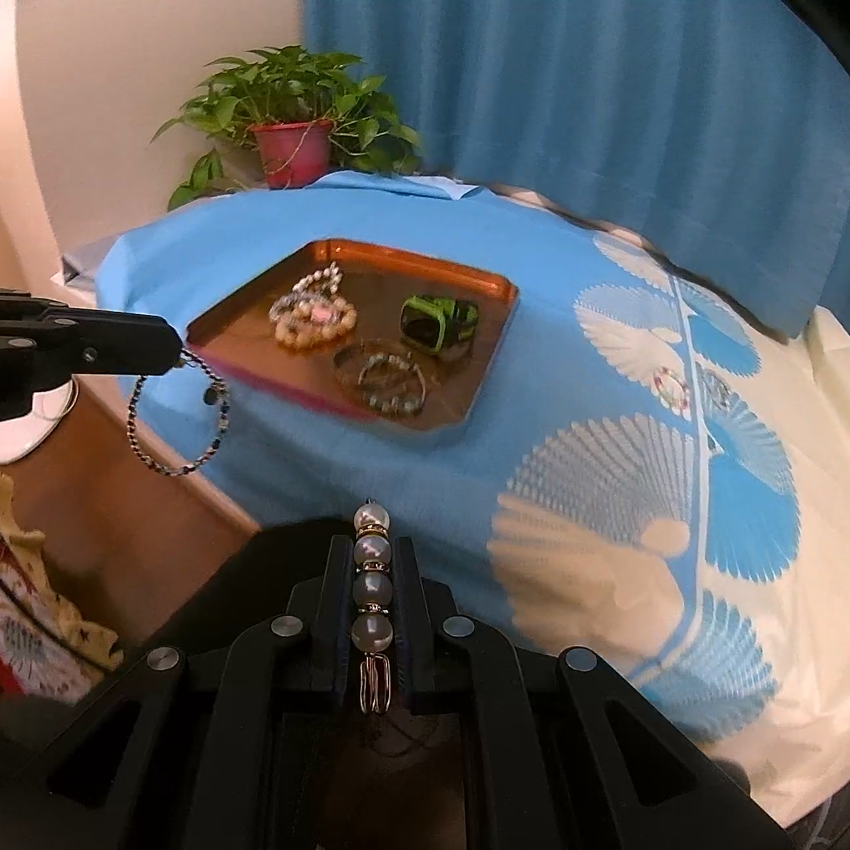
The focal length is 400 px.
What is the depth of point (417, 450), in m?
0.257
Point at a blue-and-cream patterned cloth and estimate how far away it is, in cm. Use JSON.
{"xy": [612, 500], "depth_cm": 23.2}
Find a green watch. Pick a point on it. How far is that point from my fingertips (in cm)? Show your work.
Where the fingertips would meet: pixel (372, 553), depth ≈ 12.9 cm
Green watch: pixel (434, 323), depth ≈ 29.8 cm
Forward = object depth - fingertip depth = 29.8 - 12.9 = 16.9 cm
Right of the fingertips ≈ 4.9 cm
Down from the fingertips ≈ -12.8 cm
Distance = √(forward² + right² + down²) = √(16.9² + 4.9² + (-12.8)²) = 21.8 cm
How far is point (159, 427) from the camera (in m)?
0.364
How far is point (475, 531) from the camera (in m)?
0.227
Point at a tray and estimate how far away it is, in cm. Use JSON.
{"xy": [231, 335], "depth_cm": 34.1}
